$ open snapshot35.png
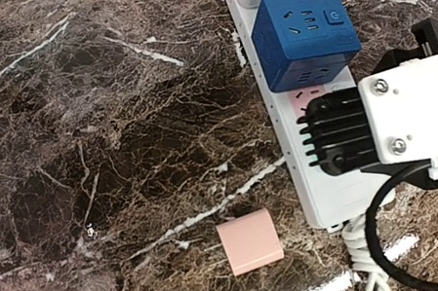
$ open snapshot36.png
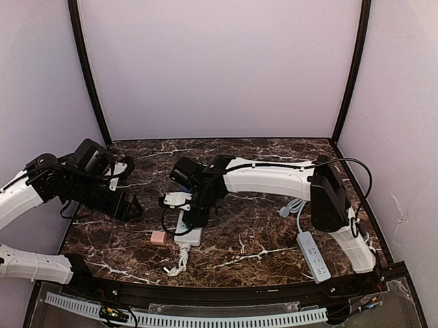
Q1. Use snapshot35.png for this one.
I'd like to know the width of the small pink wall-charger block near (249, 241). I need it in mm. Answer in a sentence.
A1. It's about 42 millimetres across.

